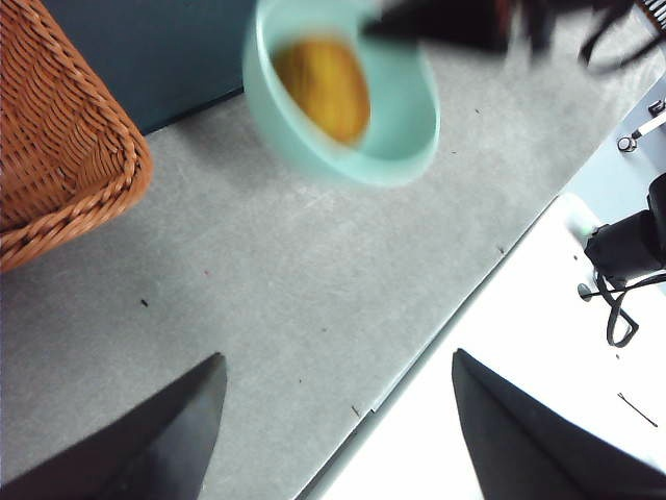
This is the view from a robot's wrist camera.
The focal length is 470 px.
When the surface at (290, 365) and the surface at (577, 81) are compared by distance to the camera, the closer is the surface at (290, 365).
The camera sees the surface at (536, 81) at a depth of 0.585 metres.
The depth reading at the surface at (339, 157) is 0.276 metres.
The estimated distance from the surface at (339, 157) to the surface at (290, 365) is 0.144 metres.
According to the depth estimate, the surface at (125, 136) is 0.259 metres from the camera.
